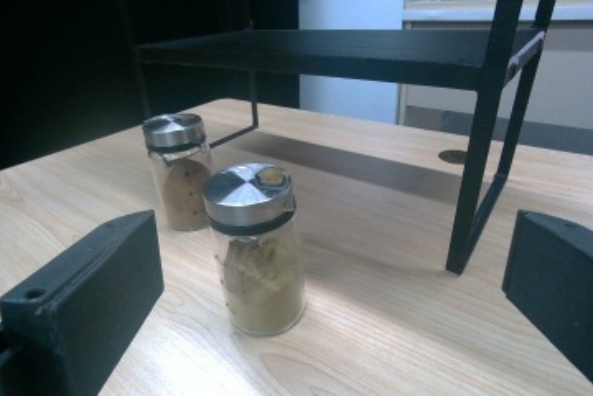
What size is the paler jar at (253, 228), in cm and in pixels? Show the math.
Physical size ≈ 14.9 cm
Endpoints: (244, 163), (270, 334)
Size in the image = √((270 − 244)² + (334 − 163)²) = 173 px
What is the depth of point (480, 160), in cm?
30.9
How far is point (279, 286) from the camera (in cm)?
29.5
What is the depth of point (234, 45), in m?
0.478
